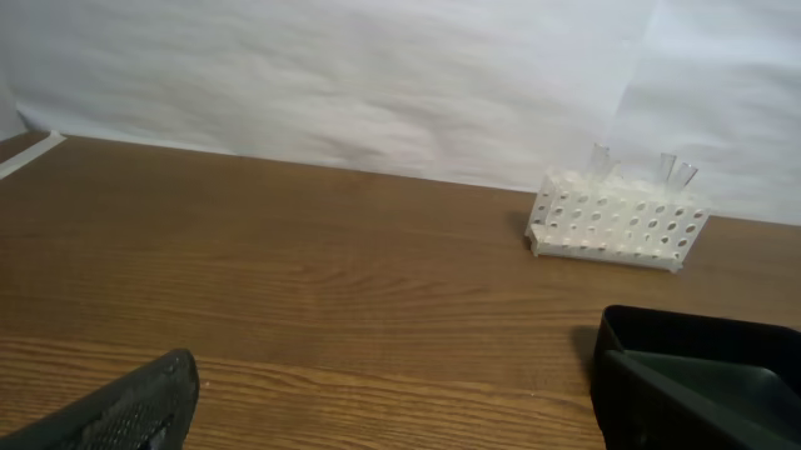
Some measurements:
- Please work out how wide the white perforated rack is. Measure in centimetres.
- 9.7cm
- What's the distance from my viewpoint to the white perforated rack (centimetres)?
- 46.0cm
